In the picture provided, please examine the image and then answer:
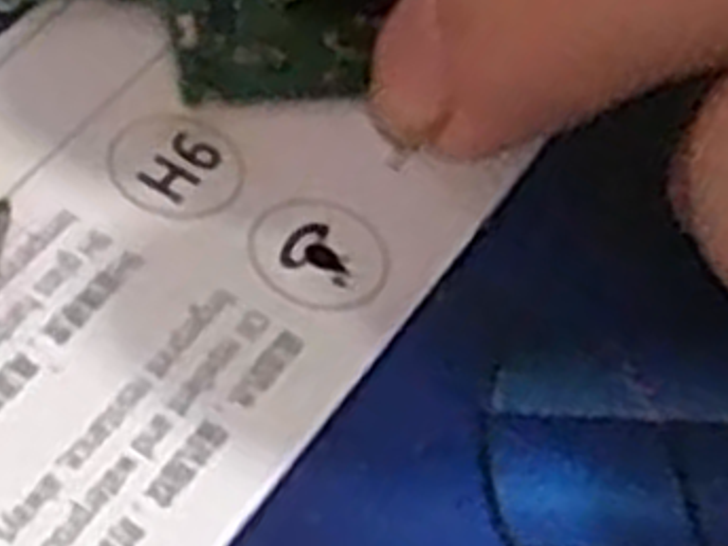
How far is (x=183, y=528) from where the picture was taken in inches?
4.00

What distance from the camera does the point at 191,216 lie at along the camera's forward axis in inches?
4.64

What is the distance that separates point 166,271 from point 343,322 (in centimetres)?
1.3

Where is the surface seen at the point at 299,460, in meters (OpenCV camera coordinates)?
(-0.004, 0.012, 0.107)

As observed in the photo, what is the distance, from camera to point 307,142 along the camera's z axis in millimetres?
125

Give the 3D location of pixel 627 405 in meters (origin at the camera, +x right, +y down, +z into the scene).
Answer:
(0.018, 0.009, 0.116)

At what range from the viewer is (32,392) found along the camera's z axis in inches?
4.13

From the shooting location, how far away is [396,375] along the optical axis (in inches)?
4.45

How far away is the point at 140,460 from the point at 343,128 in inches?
1.40

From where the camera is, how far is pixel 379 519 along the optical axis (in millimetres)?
106

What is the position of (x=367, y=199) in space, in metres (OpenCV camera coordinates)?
(0.000, -0.005, 0.123)

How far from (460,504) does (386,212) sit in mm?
25

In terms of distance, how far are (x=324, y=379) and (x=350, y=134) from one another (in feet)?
0.080

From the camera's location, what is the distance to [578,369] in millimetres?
117

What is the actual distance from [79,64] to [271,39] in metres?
0.015

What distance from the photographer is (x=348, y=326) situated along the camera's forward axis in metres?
0.115

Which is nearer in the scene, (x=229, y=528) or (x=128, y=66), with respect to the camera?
(x=229, y=528)

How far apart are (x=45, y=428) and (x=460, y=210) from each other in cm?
3.7

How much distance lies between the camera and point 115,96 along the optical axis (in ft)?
0.406

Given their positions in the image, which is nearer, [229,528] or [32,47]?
[229,528]
